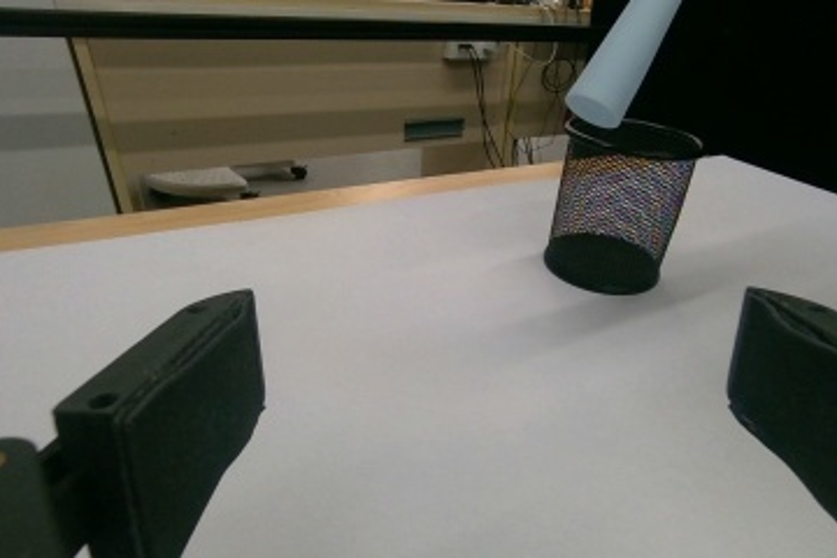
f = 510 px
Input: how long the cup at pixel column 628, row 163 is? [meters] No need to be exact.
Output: 0.12 meters
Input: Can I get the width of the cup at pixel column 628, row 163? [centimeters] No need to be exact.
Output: 8 centimeters
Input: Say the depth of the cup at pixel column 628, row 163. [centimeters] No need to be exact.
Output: 30 centimeters
